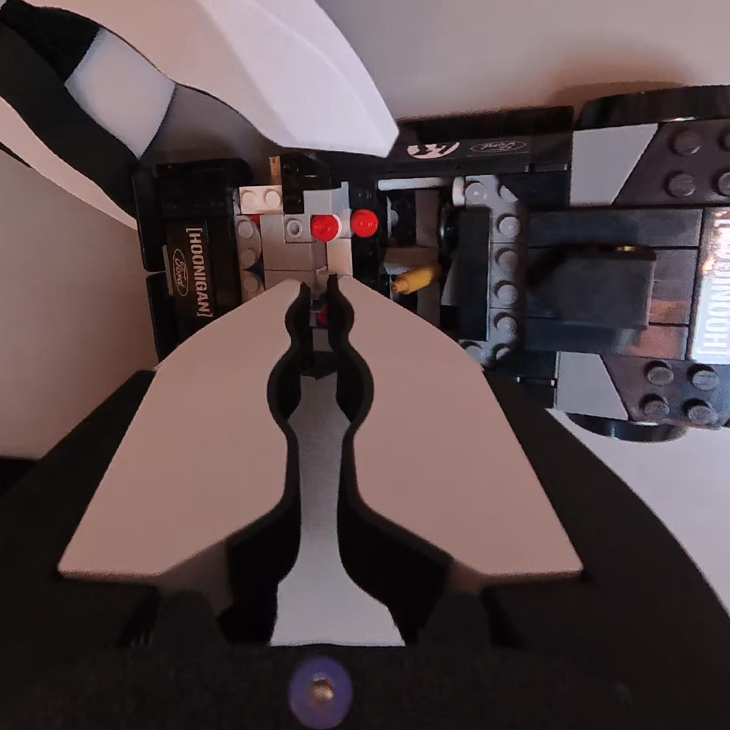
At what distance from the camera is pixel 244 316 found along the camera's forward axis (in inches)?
4.29

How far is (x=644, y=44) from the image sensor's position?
12.4 cm

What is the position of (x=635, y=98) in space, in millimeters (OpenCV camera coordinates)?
(57, -57, 112)

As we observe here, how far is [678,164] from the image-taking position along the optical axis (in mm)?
109

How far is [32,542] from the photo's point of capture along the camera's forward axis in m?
0.066

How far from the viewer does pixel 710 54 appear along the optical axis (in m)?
0.121

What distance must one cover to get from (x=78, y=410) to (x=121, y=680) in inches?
8.68

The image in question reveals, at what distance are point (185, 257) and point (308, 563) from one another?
134mm

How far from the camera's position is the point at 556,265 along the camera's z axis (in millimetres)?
118

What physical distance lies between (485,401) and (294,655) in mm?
51

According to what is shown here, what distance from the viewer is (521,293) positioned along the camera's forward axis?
0.422 feet

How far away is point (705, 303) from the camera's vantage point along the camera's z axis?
4.50 inches

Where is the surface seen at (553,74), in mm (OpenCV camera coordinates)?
(47, -74, 132)

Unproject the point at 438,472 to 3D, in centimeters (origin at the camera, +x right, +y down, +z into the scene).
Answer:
(1.0, 1.5, 7.9)

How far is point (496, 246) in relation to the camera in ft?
0.418
